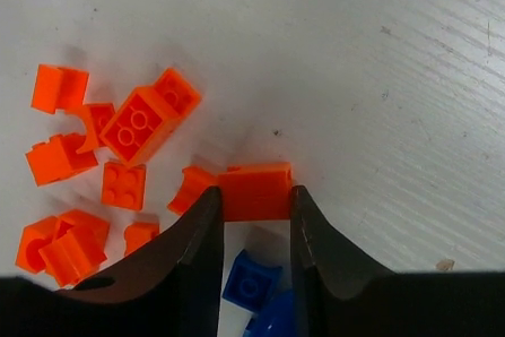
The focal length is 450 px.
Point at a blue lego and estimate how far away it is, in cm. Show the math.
Position in the image: (251, 286)
Edge pixels: (231, 273), (273, 293)
Apparent size = √((273 - 231)² + (293 - 273)²) = 47 px
Real size ≈ 1.6 cm
Distance from the camera = focal length · real size / apparent size = 450 · 1.6 / 47 = 15.3 cm
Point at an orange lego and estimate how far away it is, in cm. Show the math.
Position in the image: (255, 190)
Edge pixels: (254, 165), (257, 220)
Apparent size = √((257 - 254)² + (220 - 165)²) = 55 px
Real size ≈ 1.7 cm
Distance from the camera = focal length · real size / apparent size = 450 · 1.7 / 55 = 13.9 cm
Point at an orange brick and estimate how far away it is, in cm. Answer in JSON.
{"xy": [122, 184], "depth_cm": 16.4}
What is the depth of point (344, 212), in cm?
15.1
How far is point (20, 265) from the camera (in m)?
0.162
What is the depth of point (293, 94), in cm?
15.1
